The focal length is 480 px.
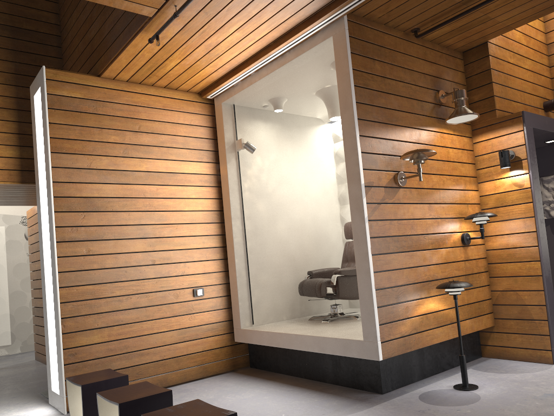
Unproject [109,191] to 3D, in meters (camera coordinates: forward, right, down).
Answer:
(4.56, -1.59, -0.39)

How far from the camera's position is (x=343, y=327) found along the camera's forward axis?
4482mm

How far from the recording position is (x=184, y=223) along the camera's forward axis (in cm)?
503

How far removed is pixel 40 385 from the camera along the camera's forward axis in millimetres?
5404

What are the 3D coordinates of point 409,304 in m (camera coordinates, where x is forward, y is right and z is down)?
(3.91, 1.08, 0.59)

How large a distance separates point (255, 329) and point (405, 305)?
1.70 metres

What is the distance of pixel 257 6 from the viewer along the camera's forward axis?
11.9 ft

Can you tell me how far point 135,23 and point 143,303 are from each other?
8.23ft

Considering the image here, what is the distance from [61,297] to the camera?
165 inches

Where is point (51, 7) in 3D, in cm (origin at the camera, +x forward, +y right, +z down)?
(557, -262, -261)

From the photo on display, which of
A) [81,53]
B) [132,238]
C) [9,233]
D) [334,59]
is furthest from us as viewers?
[9,233]

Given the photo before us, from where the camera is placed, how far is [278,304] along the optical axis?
5427mm

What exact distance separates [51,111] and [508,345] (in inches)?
188

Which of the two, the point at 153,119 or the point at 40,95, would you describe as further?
the point at 153,119

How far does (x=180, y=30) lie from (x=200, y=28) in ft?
0.53

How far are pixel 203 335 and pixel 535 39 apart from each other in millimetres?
4906

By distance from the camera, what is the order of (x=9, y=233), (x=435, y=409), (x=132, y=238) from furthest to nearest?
1. (x=9, y=233)
2. (x=132, y=238)
3. (x=435, y=409)

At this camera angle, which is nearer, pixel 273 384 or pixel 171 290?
pixel 273 384

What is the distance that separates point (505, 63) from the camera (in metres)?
4.83

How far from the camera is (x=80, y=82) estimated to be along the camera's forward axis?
4.50 m

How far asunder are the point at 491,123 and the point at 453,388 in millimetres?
2527

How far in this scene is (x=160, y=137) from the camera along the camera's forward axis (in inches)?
195

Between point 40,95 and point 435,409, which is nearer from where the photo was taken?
point 435,409
